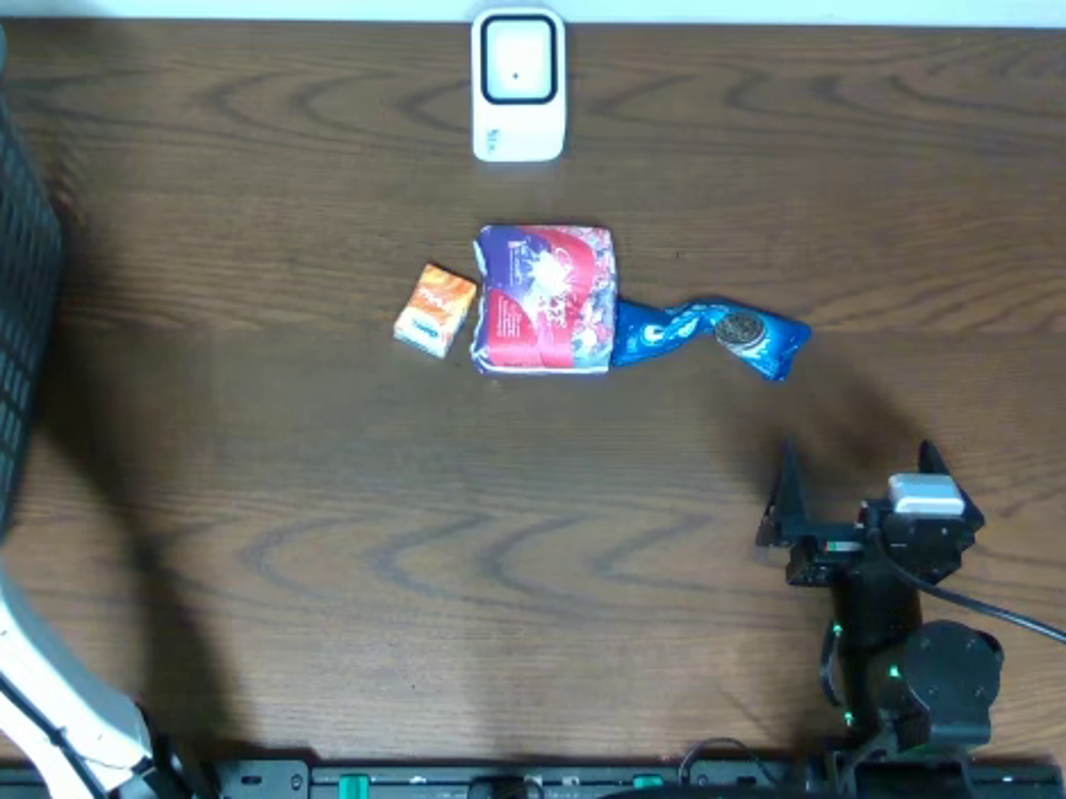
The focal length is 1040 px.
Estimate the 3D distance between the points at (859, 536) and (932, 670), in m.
0.121
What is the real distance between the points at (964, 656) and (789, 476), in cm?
17.3
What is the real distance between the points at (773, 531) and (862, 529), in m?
0.058
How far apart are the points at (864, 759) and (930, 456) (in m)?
0.221
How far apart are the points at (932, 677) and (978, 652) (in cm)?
3.2
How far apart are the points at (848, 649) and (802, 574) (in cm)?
5.8
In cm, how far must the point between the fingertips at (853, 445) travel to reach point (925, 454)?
5.0
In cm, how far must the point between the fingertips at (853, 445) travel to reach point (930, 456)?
5.2
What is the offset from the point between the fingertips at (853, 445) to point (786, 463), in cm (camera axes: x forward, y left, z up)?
-2.2, 5.6, -1.2
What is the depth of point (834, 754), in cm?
67.3
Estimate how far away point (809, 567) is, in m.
0.713
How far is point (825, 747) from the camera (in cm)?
71.2
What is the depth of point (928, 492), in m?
0.756
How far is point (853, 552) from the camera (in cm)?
69.6
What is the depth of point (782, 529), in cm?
70.5
